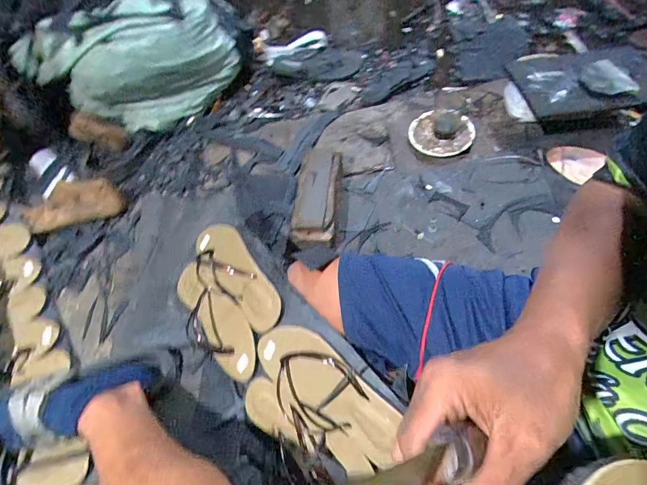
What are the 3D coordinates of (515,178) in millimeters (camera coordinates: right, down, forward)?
(382, -128, 729)

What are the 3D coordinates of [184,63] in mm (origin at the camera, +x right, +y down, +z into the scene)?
(-327, -424, 863)

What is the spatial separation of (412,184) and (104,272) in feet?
2.181

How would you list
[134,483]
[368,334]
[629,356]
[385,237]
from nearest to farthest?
[629,356] → [134,483] → [368,334] → [385,237]

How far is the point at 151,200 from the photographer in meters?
0.793

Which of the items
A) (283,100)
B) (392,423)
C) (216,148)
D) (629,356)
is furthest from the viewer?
(283,100)

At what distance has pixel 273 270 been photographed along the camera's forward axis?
0.576m

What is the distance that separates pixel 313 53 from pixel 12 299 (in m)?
0.941

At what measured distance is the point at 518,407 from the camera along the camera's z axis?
0.195 m

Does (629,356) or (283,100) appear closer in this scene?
(629,356)

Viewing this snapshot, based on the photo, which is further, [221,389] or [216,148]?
[216,148]

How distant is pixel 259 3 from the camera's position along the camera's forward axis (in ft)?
3.366

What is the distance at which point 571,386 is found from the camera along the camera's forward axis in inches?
8.17

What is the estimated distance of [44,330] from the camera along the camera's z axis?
0.667 m

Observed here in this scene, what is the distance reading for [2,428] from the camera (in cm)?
53.6

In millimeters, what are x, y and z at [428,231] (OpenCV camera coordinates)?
(202, -21, 706)

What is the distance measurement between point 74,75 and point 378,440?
0.972m

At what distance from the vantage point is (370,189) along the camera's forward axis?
30.48 inches

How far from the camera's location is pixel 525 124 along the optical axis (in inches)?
31.87

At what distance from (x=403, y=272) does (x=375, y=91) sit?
640 millimetres

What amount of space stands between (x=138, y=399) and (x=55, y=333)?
0.279 m

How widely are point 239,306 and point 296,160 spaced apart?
15.74 inches
